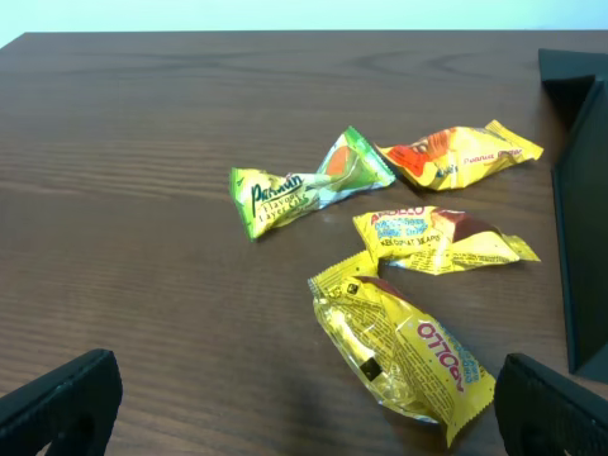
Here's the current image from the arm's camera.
Distance from the end of the fingers to the green packet at (274,198), please. Roughly is fine. Reply in plain English. 207 mm, roughly.
Looking at the image, does the yellow packet at (418,371) sit to the right of the end effector? (Y/N) Y.
Compute the lateral displacement of the Apollo packet at (435,241) from the center of the fingertips. Roughly is fine. Reply in plain English. From here, 85 mm to the right.
what's the forward distance to the yellow packet at (418,371) from the fingertips along the gripper's pointing direction
Roughly is fine. Reply in plain English. 79 mm ahead.
